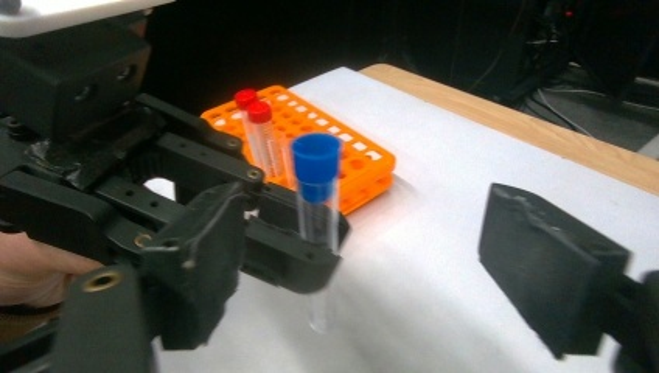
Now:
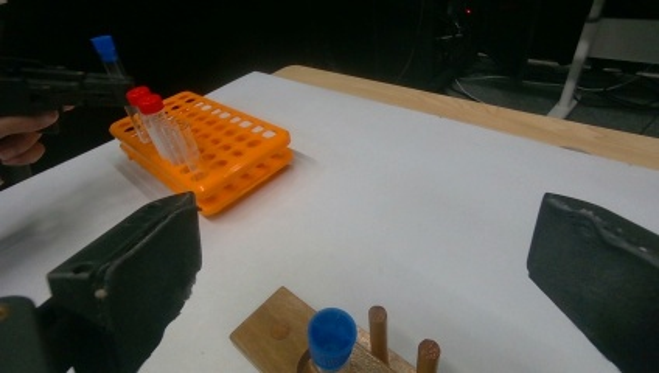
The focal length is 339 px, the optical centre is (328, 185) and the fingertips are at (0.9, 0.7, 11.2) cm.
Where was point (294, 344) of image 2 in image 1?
out of view
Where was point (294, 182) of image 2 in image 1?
[391, 212]
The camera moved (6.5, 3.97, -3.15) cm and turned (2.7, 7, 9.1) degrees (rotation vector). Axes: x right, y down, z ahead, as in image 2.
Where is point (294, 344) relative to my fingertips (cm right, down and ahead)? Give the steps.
Same point in image 1: out of view, so can't triangulate
Depth by eye ≈ 14.9 cm
Right of the camera = (x − centre x) × depth ÷ focal length = (294 − 328) × 14.9 ÷ 339 = -1.5 cm
Down from the camera = (y − centre y) × depth ÷ focal length = (344 − 185) × 14.9 ÷ 339 = 7.0 cm
From the fingertips = (right, down, depth) − fingertips = (-1.5, 7.0, 14.9) − (0.9, 0.7, 11.2) = (-2.4, 6.3, 3.7) cm
Would the fingertips close on that exact spot? no
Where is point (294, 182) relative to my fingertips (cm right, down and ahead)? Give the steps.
Same point in image 1: (391, 212)
Lens distortion: small
With the camera's turn undone = (391, 212) rotated by (-2.7, -7, -9.1) degrees = (354, 221)
Parallax in x = 354 − 294 = 60 px
Pixels from centre = 354 − 328 = 26 px
Depth = (focal length × move right − pixels from centre × move ahead) ÷ parallax = (339 × 6.5 − 26 × (-3.15)) ÷ 60 = (2203.5 − (-81.9)) ÷ 60 = 2285.4 ÷ 60 = 38.1 cm
Right of the camera = (x − centre x) × depth ÷ focal length = (294 − 328) × 38.1 ÷ 339 = -3.8 cm
Down from the camera = (y − centre y) × depth ÷ focal length = (182 − 185) × 38.1 ÷ 339 = -0.3 cm
From the fingertips = (right, down, depth) − fingertips = (-3.8, -0.3, 38.1) − (0.9, 0.7, 11.2) = (-4.7, -1.0, 26.9) cm
Would the fingertips close on that exact spot? no
